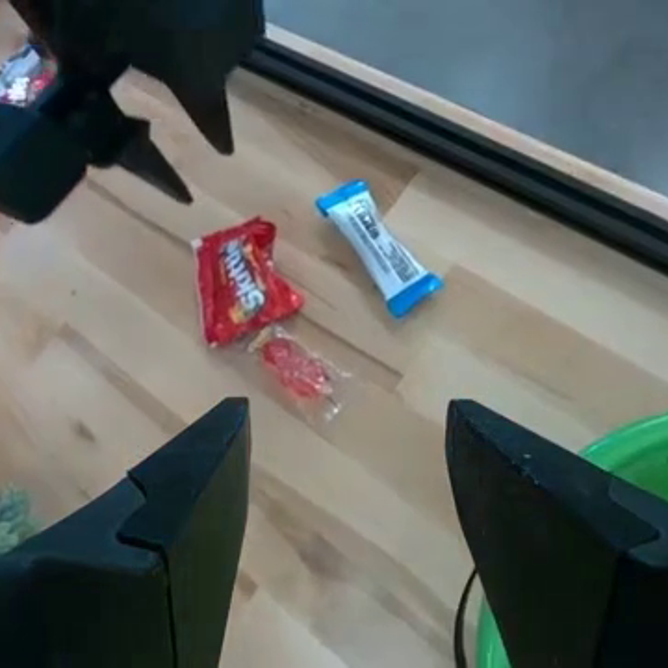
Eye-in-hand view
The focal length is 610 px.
Which direction, right or left, takes the gripper farther from the red candy packet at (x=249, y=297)?
(A) left
(B) right
(B)
Moving the gripper 530mm ahead, are its fingertips carried past the red candy packet?
(A) No
(B) Yes
(B)
